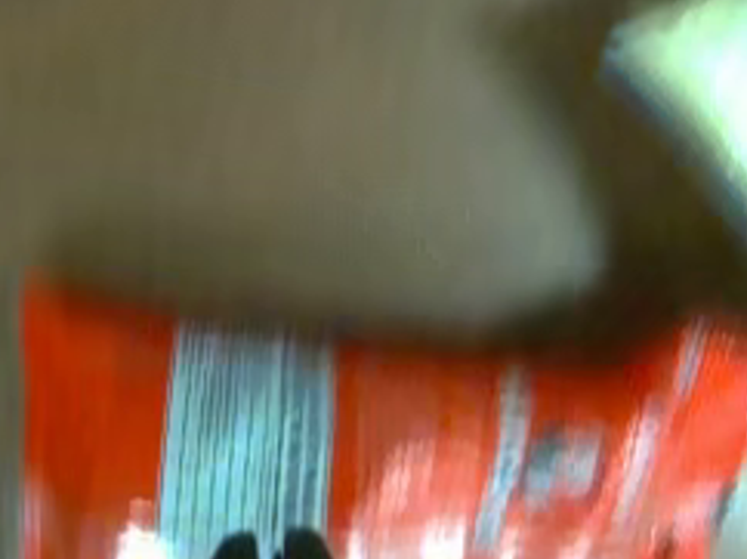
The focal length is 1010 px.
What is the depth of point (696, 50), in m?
0.189
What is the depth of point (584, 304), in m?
0.227
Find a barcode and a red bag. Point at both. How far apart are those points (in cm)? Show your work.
Barcode: at (248, 443), depth ≈ 18.9 cm
Red bag: at (507, 486), depth ≈ 19.2 cm
Gap in the image plane ≈ 5.1 cm
Depth gap = 19.2 - 18.9 = 0.3 cm
Straight-line distance = sqrt(gap in the image plane^2 + depth gap^2) = sqrt(5.1^2 + 0.3^2) = 5.1 cm
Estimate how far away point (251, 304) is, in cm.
21.4
